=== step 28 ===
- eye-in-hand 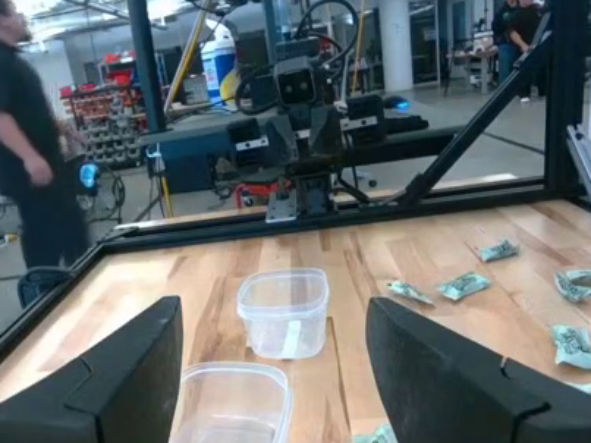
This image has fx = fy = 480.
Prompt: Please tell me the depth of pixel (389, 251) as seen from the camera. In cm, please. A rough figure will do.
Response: 53 cm

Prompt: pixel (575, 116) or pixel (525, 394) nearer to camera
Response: Pixel (525, 394)

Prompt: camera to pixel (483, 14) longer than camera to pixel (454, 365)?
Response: Yes

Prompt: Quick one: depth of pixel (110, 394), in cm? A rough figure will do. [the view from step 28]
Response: 6 cm

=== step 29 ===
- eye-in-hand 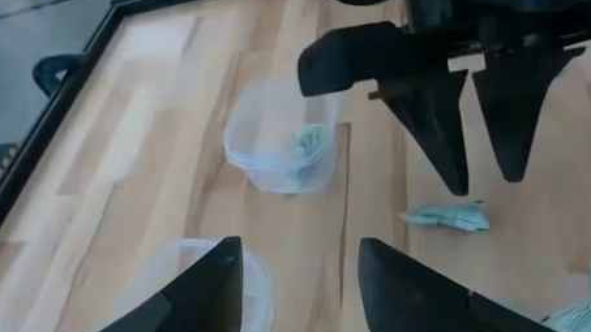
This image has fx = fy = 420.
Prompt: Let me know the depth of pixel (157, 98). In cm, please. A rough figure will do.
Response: 48 cm

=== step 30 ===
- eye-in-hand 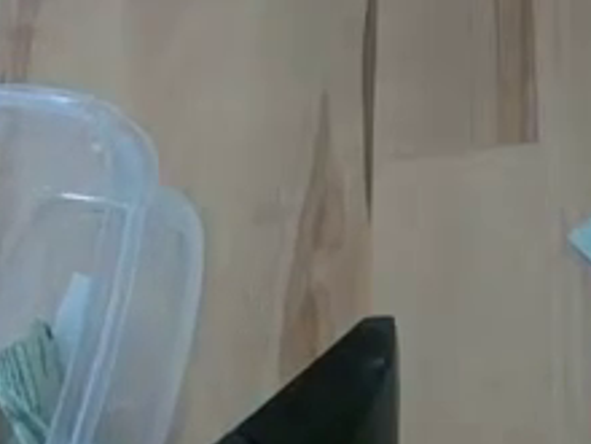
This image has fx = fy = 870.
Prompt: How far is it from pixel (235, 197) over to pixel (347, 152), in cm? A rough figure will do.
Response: 3 cm

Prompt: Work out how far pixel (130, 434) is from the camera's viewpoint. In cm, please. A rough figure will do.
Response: 23 cm

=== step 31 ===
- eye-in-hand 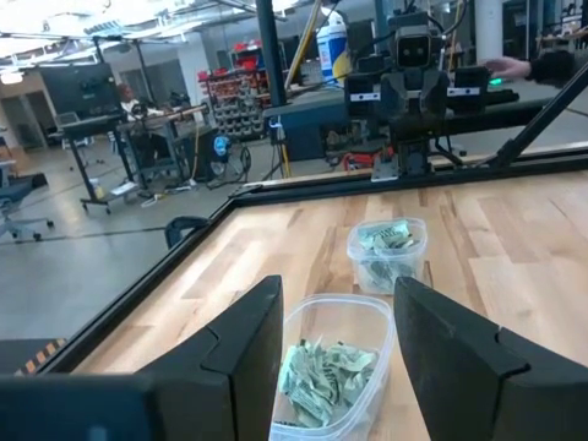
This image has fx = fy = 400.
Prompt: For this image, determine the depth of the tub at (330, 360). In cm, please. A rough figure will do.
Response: 27 cm

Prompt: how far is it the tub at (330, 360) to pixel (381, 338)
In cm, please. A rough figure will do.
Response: 6 cm

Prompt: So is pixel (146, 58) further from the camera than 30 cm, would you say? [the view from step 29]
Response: Yes

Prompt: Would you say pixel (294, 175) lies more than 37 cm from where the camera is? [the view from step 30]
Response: No

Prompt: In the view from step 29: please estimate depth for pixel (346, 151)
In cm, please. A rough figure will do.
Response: 35 cm

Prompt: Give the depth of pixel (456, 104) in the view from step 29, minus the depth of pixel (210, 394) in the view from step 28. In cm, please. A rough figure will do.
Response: -12 cm

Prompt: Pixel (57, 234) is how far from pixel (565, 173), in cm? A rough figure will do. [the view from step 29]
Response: 42 cm

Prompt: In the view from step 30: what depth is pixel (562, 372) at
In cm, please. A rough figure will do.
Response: 18 cm

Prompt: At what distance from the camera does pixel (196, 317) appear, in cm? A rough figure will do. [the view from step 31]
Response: 40 cm

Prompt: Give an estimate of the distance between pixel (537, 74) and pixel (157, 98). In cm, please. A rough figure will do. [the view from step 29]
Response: 38 cm

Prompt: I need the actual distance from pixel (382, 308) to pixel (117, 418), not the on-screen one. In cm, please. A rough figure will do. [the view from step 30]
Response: 8 cm

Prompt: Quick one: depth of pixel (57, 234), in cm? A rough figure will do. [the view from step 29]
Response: 38 cm

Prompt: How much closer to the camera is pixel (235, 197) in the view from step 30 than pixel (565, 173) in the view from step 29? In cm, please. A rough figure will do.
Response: 5 cm

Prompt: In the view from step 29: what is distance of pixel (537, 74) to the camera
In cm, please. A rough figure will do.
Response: 24 cm

